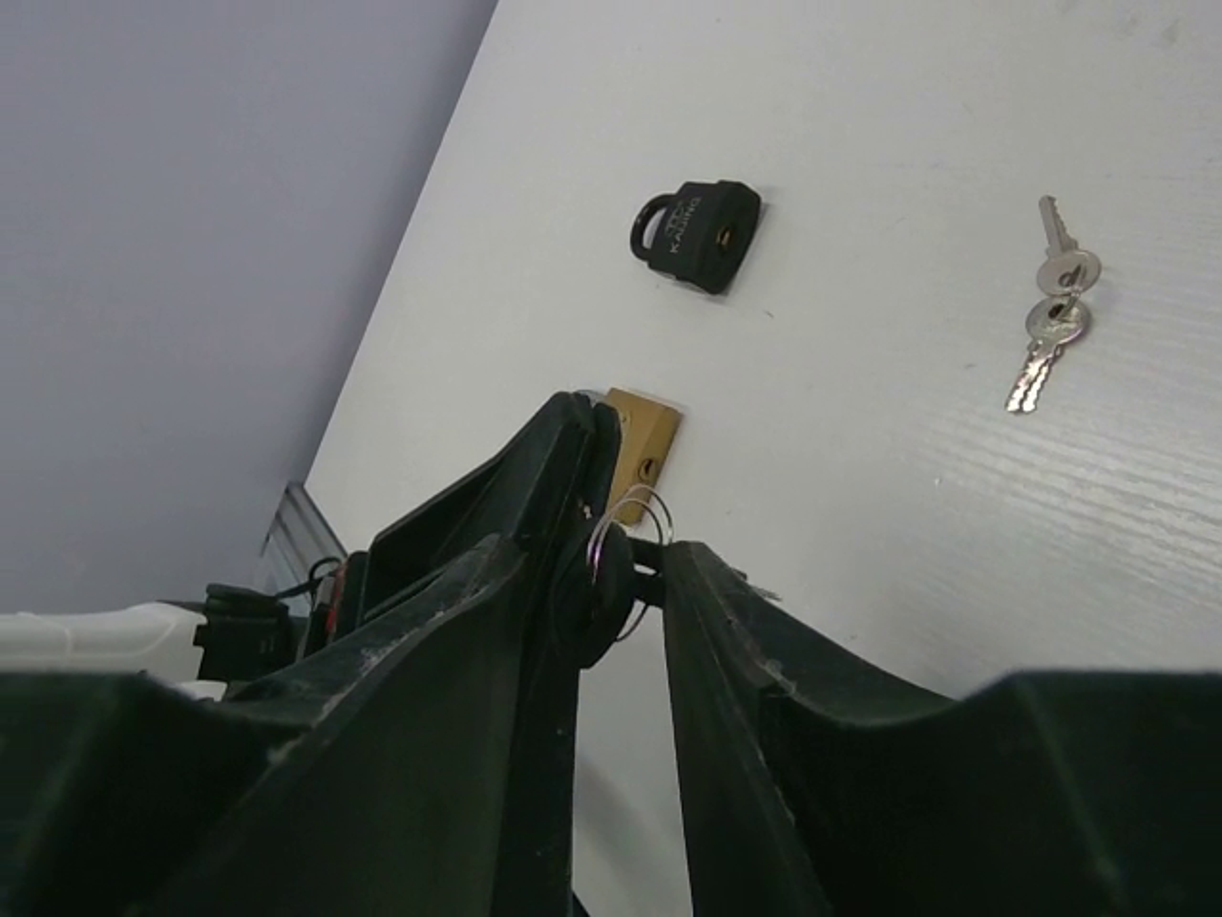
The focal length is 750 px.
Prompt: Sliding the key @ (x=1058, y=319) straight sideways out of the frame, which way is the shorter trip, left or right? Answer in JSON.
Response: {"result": "right"}

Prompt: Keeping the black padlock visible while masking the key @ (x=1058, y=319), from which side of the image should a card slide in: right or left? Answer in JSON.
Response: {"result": "right"}

